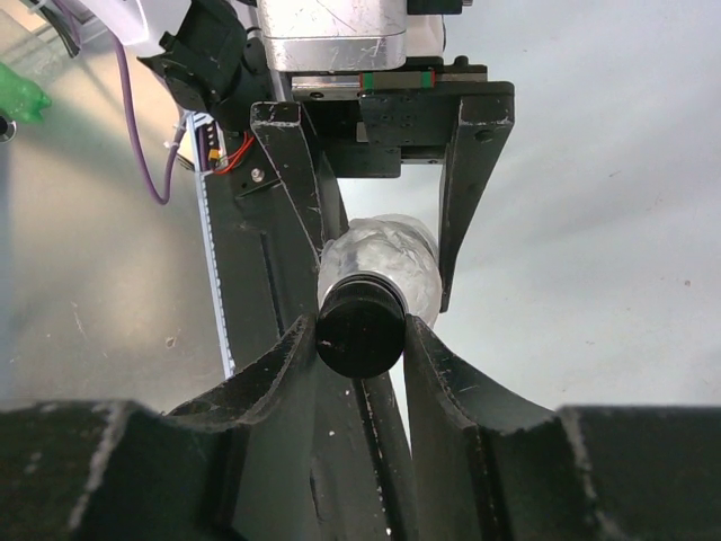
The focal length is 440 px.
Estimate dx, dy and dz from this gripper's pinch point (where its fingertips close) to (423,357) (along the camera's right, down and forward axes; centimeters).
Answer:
(1.5, 0.3, -4.7)

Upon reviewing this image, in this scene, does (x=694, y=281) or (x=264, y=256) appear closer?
(x=694, y=281)

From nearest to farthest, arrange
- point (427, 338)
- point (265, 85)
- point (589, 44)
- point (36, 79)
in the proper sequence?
point (427, 338)
point (589, 44)
point (265, 85)
point (36, 79)

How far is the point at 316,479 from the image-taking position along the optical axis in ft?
1.263

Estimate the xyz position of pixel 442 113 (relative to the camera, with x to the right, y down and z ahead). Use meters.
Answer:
(0.032, -0.067, 0.184)

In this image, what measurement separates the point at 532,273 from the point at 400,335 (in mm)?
268

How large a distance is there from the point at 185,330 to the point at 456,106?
38.9 centimetres

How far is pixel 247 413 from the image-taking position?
7.0 cm

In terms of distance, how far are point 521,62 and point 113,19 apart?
1.172 feet

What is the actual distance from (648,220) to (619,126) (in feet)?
0.291

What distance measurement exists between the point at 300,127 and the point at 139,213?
1.408 feet

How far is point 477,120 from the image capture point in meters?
0.168

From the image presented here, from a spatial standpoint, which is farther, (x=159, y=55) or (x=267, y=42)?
(x=159, y=55)

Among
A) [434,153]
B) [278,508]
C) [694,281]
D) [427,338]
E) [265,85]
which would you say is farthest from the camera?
[265,85]

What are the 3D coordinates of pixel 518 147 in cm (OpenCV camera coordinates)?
(14.1, -11.6, 40.4)

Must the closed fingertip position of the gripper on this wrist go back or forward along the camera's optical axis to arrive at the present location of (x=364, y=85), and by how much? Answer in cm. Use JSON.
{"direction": "forward", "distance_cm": 2.4}

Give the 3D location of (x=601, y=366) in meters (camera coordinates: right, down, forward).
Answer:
(0.183, 0.073, 0.341)

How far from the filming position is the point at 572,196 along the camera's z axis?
14.89 inches

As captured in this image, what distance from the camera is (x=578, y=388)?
34.2 cm

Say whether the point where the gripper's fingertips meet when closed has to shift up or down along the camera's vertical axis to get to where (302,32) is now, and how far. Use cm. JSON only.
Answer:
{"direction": "up", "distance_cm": 8.5}

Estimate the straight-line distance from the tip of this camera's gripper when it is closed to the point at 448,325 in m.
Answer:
0.248

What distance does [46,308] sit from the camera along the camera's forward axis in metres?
0.537

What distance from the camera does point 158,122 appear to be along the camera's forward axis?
55.6 cm

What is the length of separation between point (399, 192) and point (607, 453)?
16.10 inches

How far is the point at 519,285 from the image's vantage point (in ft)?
1.226

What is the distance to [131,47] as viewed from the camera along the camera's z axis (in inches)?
14.45

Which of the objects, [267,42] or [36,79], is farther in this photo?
[36,79]
